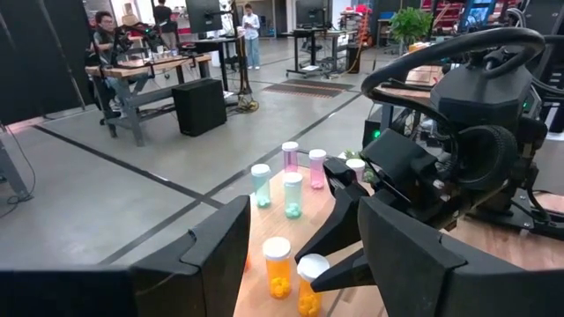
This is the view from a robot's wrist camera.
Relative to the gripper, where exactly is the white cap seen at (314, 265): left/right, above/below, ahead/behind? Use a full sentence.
The gripper-frame move from the fingertips to the white cap seen at (314, 265) is 0.6 inches right, 4.7 inches down and 4.3 inches forward.
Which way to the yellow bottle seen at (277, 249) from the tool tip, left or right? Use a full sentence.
The side of the gripper that the yellow bottle seen at (277, 249) is on is the left.
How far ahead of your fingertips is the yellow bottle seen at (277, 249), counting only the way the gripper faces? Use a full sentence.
Looking down the gripper's axis, the fingertips are behind the yellow bottle seen at (277, 249) by 5.0 inches.
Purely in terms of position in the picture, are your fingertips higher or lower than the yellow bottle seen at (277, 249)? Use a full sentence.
The fingertips are higher in the picture.
